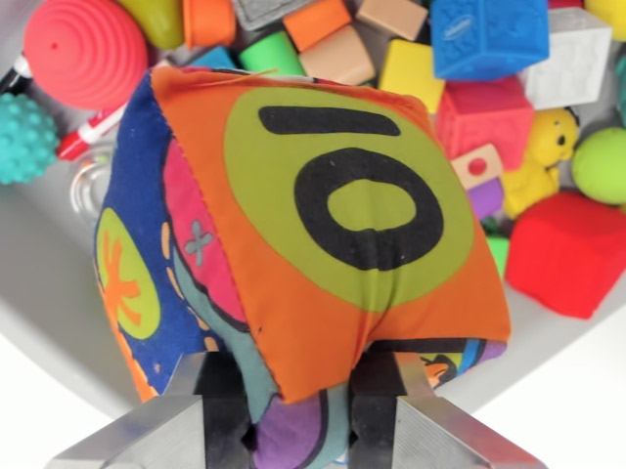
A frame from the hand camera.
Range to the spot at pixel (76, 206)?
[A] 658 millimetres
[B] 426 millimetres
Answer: [B]
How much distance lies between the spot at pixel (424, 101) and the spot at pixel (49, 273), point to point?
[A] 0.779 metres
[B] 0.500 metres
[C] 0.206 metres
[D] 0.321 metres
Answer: [D]
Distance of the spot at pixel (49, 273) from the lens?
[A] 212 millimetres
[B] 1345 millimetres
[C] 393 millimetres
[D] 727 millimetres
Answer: [C]
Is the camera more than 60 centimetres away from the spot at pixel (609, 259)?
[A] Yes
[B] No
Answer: [B]
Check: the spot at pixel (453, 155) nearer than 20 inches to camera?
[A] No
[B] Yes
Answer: [B]
